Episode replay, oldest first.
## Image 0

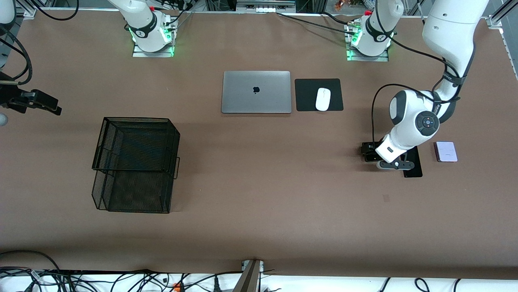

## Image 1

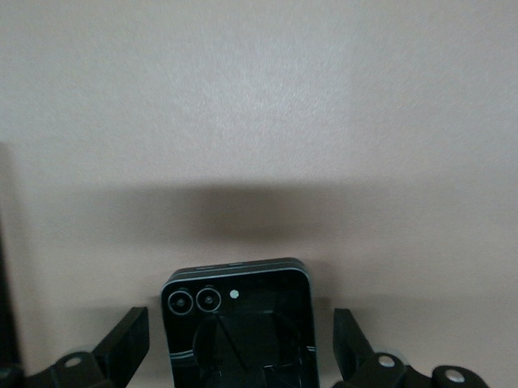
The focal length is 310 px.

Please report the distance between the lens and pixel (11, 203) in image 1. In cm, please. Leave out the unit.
15.1
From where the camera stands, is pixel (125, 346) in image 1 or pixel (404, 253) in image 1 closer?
pixel (125, 346) in image 1
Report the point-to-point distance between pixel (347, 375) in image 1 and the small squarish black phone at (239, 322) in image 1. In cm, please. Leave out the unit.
5.0
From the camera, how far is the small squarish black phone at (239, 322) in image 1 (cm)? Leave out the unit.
14.3
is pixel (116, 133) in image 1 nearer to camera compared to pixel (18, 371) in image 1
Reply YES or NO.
NO
